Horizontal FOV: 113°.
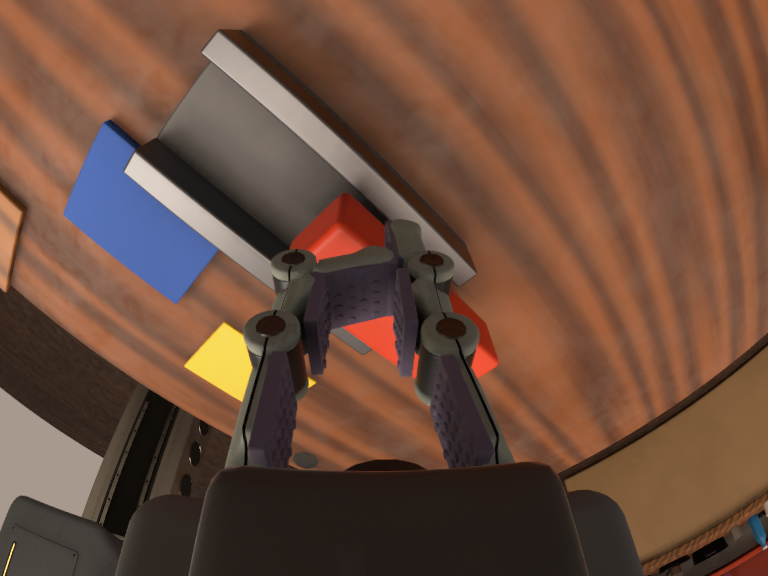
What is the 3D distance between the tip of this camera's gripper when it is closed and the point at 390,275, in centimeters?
1.6

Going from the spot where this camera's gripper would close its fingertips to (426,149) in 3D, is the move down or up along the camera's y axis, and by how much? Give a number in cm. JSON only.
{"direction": "up", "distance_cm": 7.7}

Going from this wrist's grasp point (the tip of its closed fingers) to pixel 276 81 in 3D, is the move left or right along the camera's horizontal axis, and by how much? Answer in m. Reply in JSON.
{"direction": "left", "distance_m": 0.047}

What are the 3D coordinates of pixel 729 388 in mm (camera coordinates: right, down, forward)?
(2248, 654, 1782)

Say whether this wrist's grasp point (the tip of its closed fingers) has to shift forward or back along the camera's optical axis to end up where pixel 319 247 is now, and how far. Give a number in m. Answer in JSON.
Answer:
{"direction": "forward", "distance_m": 0.032}

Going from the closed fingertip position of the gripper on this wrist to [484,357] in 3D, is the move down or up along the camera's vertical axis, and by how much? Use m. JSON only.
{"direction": "down", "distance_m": 0.047}

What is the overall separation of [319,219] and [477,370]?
0.409 ft

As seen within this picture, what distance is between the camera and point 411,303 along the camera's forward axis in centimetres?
10.6

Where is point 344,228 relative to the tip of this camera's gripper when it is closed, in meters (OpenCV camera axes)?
(-0.013, -0.019, 0.028)

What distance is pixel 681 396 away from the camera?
15.96 inches

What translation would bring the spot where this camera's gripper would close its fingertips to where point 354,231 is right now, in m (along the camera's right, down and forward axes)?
(-0.009, -0.018, 0.031)

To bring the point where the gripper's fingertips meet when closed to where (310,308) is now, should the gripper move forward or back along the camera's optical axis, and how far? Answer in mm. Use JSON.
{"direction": "back", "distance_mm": 37}

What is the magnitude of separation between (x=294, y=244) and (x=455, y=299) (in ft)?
0.32

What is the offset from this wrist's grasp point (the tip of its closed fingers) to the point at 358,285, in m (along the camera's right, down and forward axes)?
(-0.004, 0.006, -0.017)

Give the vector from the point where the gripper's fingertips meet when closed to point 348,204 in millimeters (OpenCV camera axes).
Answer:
(-13, -33, 45)

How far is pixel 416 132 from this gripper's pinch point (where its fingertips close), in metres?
0.12

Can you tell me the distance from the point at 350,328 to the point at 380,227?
0.05 m

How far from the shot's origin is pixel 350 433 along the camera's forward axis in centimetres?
39.5

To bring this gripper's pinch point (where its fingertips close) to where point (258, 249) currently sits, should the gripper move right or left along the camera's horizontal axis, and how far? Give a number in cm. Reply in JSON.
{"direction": "left", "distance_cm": 6.9}

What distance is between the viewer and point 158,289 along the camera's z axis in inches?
10.54
